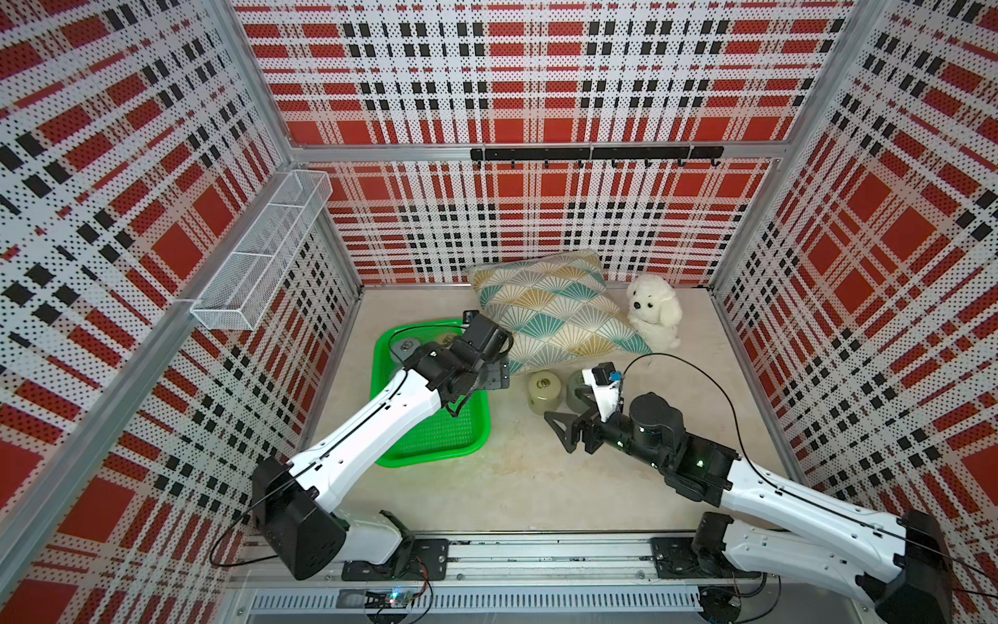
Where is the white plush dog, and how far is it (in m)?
(654, 309), 0.938 m
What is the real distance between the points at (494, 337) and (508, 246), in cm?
65.8
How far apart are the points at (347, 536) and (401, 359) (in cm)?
22.1
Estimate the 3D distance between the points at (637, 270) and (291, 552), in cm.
114.5
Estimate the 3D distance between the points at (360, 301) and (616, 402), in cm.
89.6
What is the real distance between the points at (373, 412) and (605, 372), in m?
0.35
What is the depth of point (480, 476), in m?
0.85
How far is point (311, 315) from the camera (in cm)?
103.8
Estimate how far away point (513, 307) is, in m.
0.96
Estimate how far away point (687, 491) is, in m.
0.54
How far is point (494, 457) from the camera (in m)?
0.90
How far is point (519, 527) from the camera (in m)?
0.80
